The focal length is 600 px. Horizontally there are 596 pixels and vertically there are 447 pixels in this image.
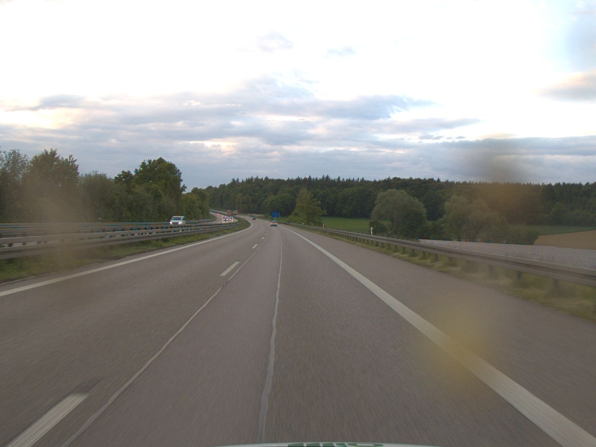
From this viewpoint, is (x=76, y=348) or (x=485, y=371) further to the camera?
(x=76, y=348)

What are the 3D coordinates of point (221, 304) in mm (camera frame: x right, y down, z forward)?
(-1378, 1390, 10915)

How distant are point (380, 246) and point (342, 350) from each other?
2691cm

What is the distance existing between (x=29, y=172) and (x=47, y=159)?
1249cm

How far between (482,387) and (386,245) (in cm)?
2881

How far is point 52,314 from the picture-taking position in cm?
944

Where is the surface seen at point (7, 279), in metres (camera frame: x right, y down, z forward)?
(-6.96, 1.28, 14.47)

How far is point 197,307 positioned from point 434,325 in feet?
13.4

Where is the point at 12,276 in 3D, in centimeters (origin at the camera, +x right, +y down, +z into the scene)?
(-705, 124, 1492)

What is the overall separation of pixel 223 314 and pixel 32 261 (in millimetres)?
10556

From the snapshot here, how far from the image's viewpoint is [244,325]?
8.76 meters

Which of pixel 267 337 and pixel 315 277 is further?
pixel 315 277

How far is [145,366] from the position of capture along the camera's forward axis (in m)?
6.31

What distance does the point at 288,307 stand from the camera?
10.5 metres

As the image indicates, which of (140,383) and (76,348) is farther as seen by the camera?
(76,348)

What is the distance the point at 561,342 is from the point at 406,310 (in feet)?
10.1

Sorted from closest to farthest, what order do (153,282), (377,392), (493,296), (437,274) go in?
(377,392), (493,296), (153,282), (437,274)

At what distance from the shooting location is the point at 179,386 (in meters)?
5.49

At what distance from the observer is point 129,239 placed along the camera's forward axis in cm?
2902

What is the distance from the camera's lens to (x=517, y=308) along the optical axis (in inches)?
423

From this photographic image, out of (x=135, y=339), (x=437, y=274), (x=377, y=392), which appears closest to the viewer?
(x=377, y=392)

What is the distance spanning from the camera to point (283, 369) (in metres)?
6.18

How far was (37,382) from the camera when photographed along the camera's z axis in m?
5.58
